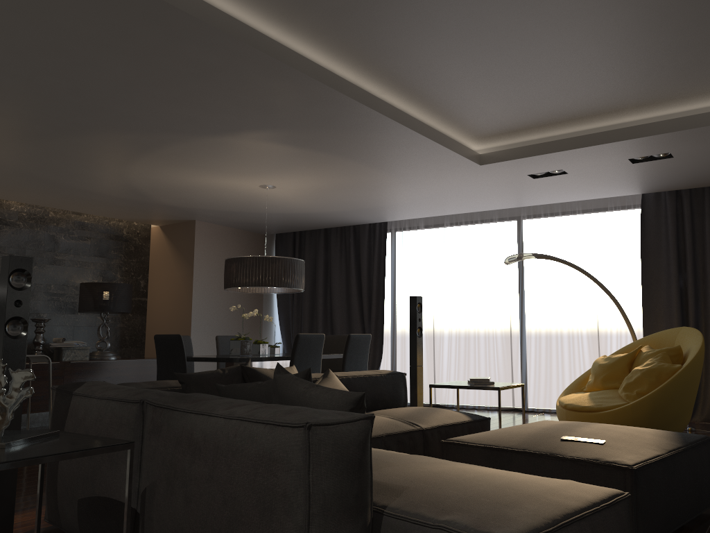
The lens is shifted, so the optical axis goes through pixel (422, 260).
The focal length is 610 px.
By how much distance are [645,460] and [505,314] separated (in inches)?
206

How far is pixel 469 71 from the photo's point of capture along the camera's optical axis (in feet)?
13.4

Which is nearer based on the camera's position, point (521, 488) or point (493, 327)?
point (521, 488)

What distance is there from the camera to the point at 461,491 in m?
1.99

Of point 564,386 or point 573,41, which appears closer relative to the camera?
point 573,41

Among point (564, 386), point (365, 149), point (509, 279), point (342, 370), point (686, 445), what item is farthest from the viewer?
point (509, 279)

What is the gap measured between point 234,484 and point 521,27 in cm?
286

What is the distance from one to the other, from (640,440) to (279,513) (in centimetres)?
193

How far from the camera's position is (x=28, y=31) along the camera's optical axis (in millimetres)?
3158

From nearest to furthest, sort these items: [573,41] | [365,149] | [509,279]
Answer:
[573,41], [365,149], [509,279]

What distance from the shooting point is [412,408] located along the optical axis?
4.13 m

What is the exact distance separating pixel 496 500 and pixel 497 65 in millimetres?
2938

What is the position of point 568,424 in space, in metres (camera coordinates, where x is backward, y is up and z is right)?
(-3.33, -0.89, 0.80)

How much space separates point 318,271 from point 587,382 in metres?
4.51

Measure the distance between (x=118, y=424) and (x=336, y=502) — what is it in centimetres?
127

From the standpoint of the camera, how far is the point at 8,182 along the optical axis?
6.16m

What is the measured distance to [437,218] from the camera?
8470 millimetres

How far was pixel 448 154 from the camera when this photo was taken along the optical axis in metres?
5.30

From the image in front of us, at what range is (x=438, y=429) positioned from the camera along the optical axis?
371cm

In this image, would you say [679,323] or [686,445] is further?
[679,323]

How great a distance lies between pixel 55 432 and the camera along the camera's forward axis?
88.6 inches

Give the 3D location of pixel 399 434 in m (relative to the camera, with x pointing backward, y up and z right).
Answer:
(-3.47, -0.99, -0.13)

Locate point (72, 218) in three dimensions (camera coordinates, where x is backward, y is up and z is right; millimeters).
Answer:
(-7700, 532, -4413)
